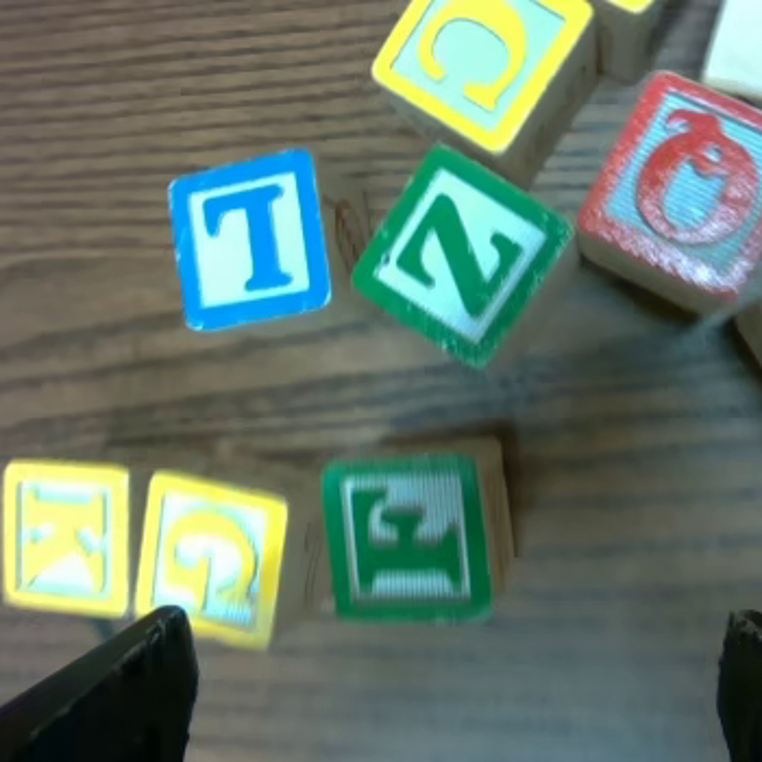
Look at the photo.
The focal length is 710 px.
Operator: Which horizontal and vertical shift centers the end effector on the red-faced block at pixel column 708, row 166 in centimeters? No need to be exact.
Robot: Right: 4 cm, up: 6 cm
Operator: How far is the red-faced block at pixel column 708, row 166 in front of your fingers, counting only the direction they point in centimeters? No need to be exact.
Robot: About 5 cm
Operator: How far are the gripper fingertips from the yellow-faced block at pixel column 64, row 504 in centimeters? No need to be exact.
Robot: About 9 cm
